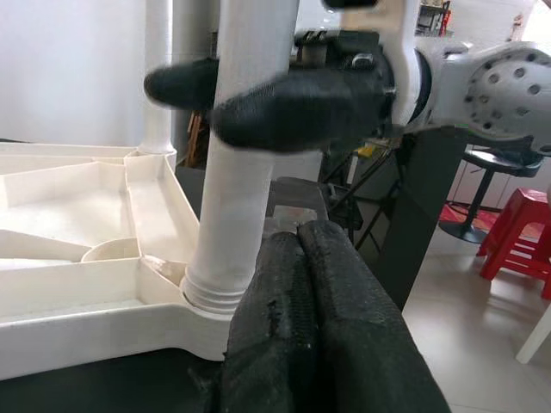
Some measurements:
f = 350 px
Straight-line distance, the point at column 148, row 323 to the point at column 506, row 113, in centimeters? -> 23.9 cm.
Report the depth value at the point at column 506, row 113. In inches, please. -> 7.9 in.
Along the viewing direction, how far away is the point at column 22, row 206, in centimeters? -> 32.1 cm.
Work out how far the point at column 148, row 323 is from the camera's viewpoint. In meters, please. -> 0.201 m.
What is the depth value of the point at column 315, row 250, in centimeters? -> 7.9 cm.
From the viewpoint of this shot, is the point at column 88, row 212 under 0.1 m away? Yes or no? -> No.
